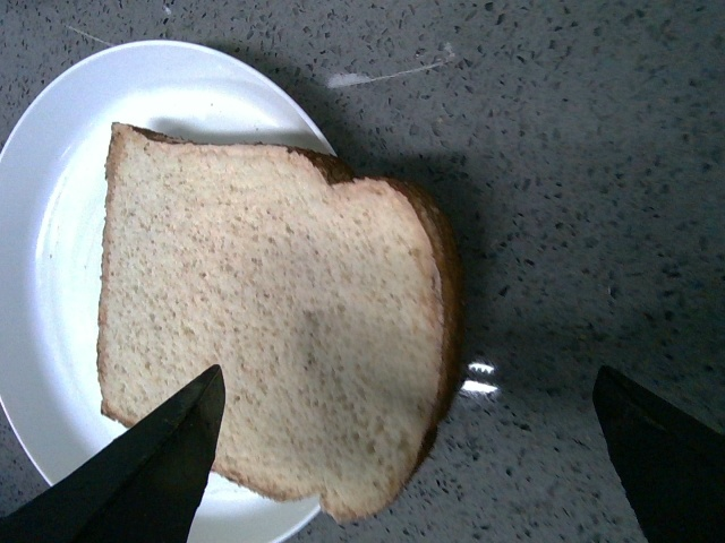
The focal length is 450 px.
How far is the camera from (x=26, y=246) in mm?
197

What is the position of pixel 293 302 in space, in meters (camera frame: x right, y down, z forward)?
(-0.019, 0.007, 0.124)

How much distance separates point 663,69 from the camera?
0.114m

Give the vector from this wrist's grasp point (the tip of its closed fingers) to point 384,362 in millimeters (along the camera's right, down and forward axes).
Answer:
(-3, -1, 11)

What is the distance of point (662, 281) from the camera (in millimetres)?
117

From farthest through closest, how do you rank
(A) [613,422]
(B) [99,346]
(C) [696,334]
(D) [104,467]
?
(B) [99,346]
(C) [696,334]
(A) [613,422]
(D) [104,467]

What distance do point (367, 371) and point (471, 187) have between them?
6.2cm

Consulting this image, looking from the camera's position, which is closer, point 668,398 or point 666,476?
point 666,476

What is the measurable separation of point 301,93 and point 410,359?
0.320ft

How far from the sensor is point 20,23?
198 mm

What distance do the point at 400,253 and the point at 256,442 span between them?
0.251 ft

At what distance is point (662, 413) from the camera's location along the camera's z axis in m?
0.082

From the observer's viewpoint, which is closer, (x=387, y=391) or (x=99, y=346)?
(x=387, y=391)

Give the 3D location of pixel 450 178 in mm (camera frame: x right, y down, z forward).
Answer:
(26, -30, 135)

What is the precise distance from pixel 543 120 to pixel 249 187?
0.275 feet

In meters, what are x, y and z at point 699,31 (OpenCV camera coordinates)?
(0.083, -0.061, 0.110)

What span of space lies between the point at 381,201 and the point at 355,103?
56mm

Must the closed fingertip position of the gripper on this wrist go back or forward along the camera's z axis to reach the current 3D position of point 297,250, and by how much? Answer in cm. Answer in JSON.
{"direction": "forward", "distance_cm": 2.0}

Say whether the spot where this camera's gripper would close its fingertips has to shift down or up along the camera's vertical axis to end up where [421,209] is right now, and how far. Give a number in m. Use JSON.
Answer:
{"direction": "up", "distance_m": 0.037}

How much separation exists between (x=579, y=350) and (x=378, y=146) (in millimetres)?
85

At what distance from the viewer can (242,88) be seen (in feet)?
0.466

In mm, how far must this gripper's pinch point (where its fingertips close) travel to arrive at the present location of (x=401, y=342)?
10

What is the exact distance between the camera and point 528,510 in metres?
0.134

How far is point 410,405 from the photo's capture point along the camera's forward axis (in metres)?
0.109

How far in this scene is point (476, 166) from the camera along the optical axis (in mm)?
132

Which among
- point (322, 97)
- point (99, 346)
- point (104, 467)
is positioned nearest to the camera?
point (104, 467)

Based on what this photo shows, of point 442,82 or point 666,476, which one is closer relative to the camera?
point 666,476
